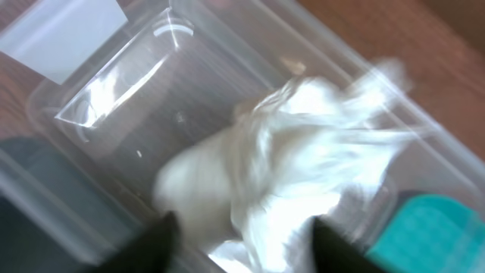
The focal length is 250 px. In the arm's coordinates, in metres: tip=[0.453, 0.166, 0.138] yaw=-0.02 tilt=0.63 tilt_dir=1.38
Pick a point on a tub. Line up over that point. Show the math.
Tub: pixel (114, 90)
Where the gripper would land: (223, 196)
Gap right in the image ≈ -0.107 m
Gap up in the image ≈ 0.098 m
Image right, in the arm's axes = (cos(yaw), sin(yaw)) = (cos(-0.02), sin(-0.02)) = (1.000, -0.020)
Image up, in the arm's axes = (-sin(yaw), cos(yaw)) = (0.020, 1.000)
Move = gap right · image right + gap up · image up = -0.107 · (1.000, -0.020) + 0.098 · (0.020, 1.000) = (-0.105, 0.100) m
Target = tip + move = (0.453, 0.166) + (-0.105, 0.100) = (0.348, 0.266) m
Length of the move = √((-0.105)² + 0.100²) = 0.145 m
Lined up before the move (within 0.02 m)? 0.145 ≥ 0.02, so no
